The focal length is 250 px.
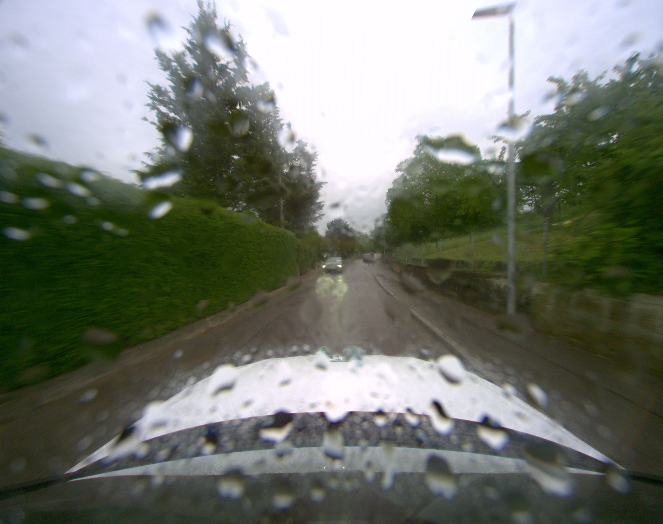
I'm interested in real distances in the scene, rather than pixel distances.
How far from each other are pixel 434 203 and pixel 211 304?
23.7 metres

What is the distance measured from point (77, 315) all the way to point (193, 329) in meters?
2.22

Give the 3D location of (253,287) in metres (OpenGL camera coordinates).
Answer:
(-2.73, -0.87, -8.20)

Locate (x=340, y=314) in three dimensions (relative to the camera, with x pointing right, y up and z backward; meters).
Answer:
(0.13, -1.48, -6.95)

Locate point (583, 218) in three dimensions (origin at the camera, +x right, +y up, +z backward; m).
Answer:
(4.32, 0.73, -4.34)

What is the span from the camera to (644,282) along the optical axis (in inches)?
123

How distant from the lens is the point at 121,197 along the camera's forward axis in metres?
3.50

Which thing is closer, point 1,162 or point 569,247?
point 1,162

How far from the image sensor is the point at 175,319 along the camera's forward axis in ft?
15.1

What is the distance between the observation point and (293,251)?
1329cm

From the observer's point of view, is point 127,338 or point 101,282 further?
point 127,338

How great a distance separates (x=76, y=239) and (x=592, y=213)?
706 cm

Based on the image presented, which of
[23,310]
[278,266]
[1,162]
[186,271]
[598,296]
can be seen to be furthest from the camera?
[278,266]

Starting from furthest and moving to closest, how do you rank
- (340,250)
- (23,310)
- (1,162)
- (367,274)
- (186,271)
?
(340,250) → (367,274) → (186,271) → (23,310) → (1,162)

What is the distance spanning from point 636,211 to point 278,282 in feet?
33.0

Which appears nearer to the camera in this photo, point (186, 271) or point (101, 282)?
point (101, 282)

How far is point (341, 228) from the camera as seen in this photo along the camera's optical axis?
45.1 m

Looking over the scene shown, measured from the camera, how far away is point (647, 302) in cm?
289

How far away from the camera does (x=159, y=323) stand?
426 cm

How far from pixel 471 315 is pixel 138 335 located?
6567mm

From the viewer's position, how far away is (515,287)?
5.13 meters

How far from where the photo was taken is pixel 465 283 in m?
7.25

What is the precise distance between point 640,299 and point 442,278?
615cm
